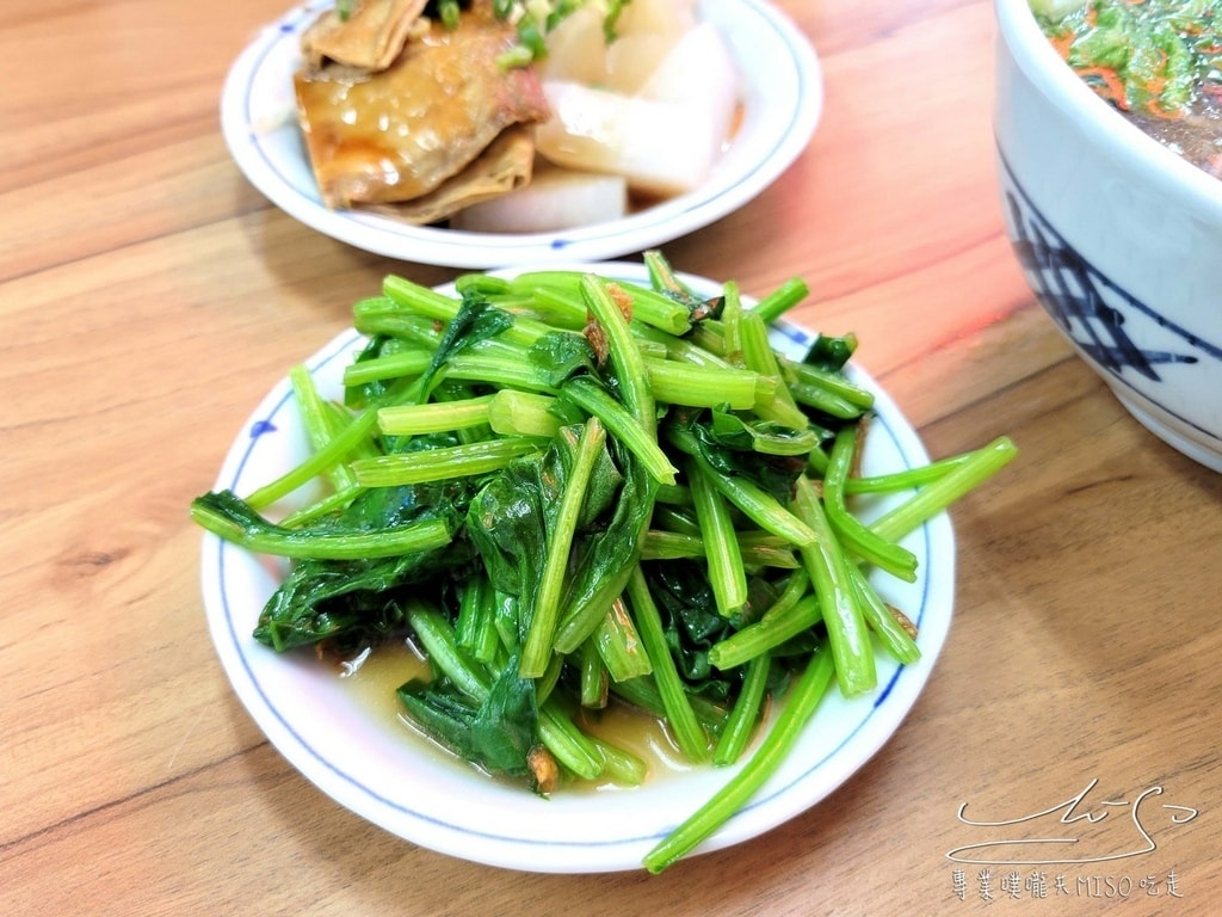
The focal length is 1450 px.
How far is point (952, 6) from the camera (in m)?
0.529
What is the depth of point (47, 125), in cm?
46.7
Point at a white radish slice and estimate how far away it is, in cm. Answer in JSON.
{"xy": [625, 137], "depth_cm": 42.7}
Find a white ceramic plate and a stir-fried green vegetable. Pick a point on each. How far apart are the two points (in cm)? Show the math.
White ceramic plate: pixel (501, 808), depth: about 27.2 cm
Stir-fried green vegetable: pixel (596, 521), depth: about 28.4 cm
Difference in the image plane: about 5.6 cm
Depth difference = 28.4 - 27.2 = 1.2 cm
Straight-line distance = sqrt(difference in the image plane^2 + depth difference^2) = sqrt(5.6^2 + 1.2^2) = 5.7 cm
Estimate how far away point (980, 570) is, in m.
0.329
